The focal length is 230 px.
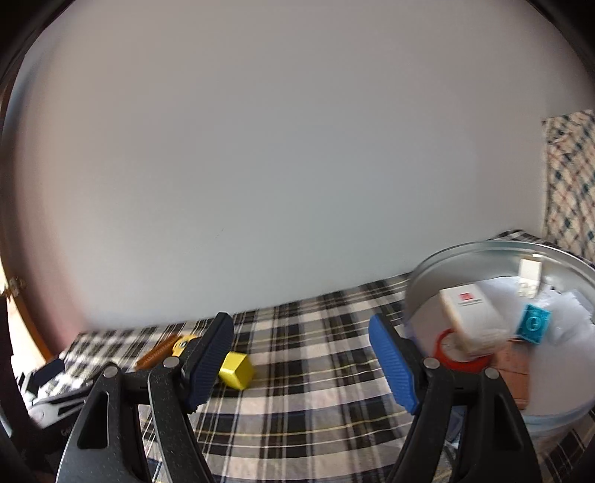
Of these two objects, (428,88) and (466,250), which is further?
(428,88)

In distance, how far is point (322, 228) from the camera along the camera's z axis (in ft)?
1.130

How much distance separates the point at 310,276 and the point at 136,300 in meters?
0.354

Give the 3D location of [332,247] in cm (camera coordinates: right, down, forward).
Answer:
(5.0, -1.3, 35.2)

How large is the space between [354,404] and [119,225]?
0.467m

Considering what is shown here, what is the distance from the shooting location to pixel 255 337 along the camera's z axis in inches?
11.54

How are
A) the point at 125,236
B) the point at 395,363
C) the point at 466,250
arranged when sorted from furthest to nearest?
the point at 125,236, the point at 466,250, the point at 395,363

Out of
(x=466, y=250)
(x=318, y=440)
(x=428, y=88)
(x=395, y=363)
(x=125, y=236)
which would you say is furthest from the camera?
(x=125, y=236)

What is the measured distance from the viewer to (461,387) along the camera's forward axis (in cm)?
5.6

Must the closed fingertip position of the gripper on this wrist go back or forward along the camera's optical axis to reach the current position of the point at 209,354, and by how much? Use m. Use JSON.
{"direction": "back", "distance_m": 0.049}

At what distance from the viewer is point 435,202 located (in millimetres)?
337

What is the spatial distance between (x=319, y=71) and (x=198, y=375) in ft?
1.279

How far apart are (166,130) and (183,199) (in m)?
0.128

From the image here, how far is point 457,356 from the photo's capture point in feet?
0.456

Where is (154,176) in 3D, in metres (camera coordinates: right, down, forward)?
(-0.247, -0.136, 0.315)

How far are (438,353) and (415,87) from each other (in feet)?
1.308

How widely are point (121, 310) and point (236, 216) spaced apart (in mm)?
345

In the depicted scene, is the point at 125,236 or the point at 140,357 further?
the point at 125,236

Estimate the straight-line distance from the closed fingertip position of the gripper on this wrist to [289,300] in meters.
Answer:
0.245

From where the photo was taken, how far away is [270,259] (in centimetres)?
35.5

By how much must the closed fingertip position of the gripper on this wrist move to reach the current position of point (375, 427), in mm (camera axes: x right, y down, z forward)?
(58, 98, 6)

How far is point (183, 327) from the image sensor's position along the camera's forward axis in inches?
13.81

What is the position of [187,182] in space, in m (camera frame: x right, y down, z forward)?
(-0.181, -0.118, 0.321)

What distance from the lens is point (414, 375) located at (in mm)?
64

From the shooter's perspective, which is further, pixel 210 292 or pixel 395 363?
pixel 210 292

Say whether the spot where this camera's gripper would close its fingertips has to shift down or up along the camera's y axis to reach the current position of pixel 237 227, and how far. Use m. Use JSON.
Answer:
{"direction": "up", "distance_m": 0.081}

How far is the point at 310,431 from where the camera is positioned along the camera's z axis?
0.146 meters
